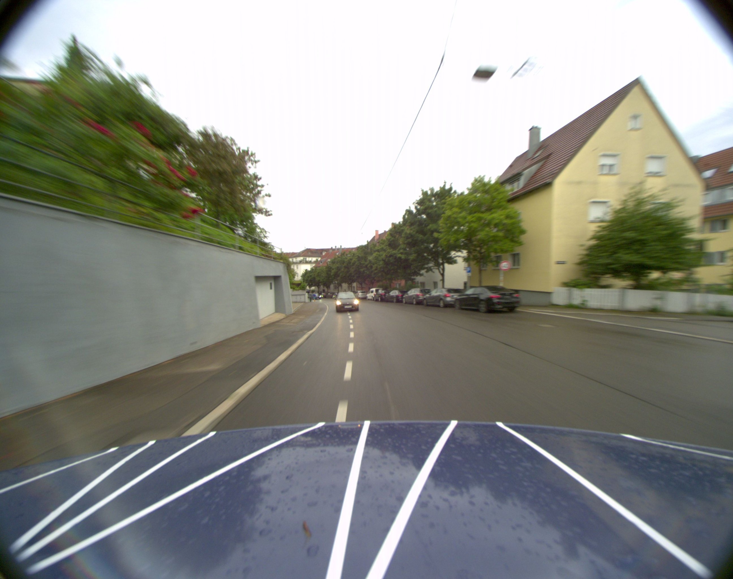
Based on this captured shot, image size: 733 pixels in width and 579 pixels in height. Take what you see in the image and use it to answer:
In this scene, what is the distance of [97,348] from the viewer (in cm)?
419

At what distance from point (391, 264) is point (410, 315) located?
19.4 m

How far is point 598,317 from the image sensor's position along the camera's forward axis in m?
11.4

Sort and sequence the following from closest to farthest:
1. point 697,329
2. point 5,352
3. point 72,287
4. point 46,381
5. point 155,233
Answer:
1. point 5,352
2. point 46,381
3. point 72,287
4. point 155,233
5. point 697,329

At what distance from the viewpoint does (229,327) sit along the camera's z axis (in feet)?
26.8

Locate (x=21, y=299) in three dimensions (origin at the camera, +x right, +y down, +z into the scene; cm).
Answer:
(-450, 9, 334)

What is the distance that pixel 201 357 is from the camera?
6414mm

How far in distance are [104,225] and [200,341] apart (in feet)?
10.4

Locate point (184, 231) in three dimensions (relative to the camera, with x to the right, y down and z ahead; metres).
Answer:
(-5.40, -1.77, 7.58)

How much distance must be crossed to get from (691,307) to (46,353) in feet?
74.7

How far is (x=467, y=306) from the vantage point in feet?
49.7

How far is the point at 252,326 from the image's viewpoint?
10108mm

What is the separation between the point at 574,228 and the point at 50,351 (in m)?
21.0

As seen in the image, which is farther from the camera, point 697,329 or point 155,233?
point 697,329

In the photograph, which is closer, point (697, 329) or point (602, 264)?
point (697, 329)

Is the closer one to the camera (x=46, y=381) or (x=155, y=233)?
(x=46, y=381)

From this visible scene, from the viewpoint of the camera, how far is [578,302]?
14009 mm

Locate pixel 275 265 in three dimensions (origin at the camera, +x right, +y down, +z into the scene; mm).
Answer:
(-5158, -1472, 14359)

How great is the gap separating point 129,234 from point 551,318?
1426 cm

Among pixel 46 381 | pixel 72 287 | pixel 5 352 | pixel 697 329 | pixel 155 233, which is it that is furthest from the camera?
pixel 697 329

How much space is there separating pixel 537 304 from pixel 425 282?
19.3 metres

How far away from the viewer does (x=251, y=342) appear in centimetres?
822

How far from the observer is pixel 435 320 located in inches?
465
